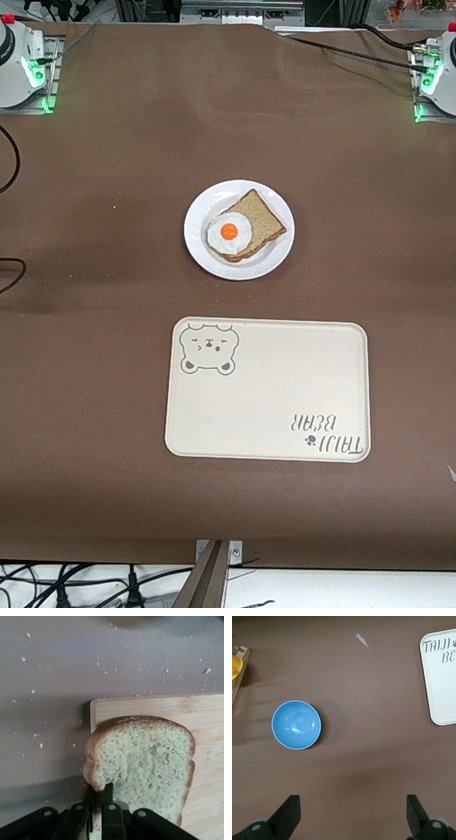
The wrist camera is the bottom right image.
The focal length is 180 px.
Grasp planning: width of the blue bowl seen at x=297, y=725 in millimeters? 133 mm
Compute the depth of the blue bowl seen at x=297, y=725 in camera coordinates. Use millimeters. 524 mm
